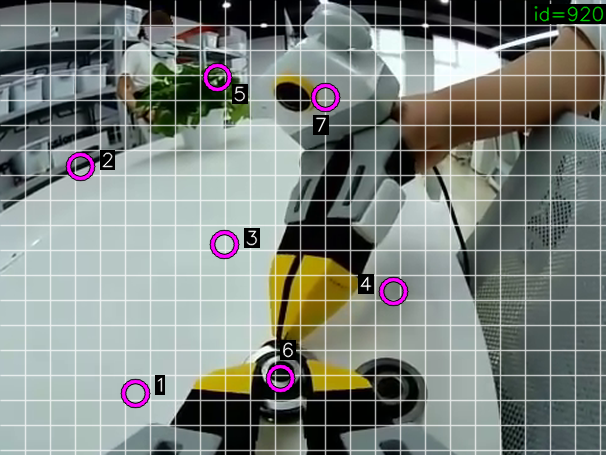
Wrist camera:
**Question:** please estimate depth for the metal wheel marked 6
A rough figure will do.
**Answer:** That's 117 millimeters.

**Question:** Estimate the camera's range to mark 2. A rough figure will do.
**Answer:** I'd estimate 1809 millimeters.

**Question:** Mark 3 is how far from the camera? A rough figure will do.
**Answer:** 266 millimeters from the camera.

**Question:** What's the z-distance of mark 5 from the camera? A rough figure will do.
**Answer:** 703 millimeters.

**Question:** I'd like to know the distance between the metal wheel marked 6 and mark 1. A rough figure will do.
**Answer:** Around 92 millimeters, point to point.

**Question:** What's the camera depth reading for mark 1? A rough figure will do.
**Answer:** Depth: 113 millimeters.

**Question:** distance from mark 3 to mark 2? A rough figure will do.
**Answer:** Approximately 2589 millimeters.

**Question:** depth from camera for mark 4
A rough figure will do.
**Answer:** 202 millimeters from the camera.

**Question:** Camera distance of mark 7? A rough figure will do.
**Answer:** Estimated at 133 millimeters.

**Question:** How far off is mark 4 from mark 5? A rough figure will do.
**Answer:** About 791 millimeters apart.

